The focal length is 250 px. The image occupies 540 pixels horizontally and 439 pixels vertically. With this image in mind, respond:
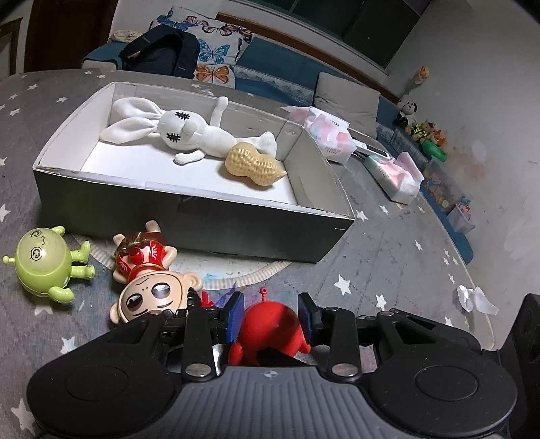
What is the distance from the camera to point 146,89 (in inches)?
9.79

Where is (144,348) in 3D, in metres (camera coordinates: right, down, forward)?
(-0.040, 0.034, 0.065)

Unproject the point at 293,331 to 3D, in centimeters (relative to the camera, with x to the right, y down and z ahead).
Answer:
(1.4, 6.0, 15.3)

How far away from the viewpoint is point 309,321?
0.113 meters

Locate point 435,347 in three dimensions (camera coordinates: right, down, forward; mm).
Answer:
(53, 35, 62)

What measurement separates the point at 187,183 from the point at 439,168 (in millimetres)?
2037

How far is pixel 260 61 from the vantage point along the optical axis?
4.930 ft

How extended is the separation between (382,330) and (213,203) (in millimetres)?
138

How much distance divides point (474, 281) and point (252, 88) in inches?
88.60

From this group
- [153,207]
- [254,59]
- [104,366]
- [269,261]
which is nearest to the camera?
[104,366]

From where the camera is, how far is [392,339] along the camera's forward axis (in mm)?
73

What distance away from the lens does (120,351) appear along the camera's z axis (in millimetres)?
61

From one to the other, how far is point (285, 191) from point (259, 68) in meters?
1.700

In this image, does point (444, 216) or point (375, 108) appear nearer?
point (444, 216)

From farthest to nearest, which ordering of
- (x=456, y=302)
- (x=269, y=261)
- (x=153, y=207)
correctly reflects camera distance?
1. (x=456, y=302)
2. (x=269, y=261)
3. (x=153, y=207)

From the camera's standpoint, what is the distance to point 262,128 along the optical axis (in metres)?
0.331

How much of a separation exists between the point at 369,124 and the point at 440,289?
190.1 cm

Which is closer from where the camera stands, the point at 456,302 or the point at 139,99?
the point at 139,99

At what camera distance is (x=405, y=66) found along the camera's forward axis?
6.840ft

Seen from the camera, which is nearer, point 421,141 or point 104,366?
point 104,366

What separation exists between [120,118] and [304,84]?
6.183 feet

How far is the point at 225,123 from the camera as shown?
311 millimetres

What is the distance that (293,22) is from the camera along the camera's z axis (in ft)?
5.640
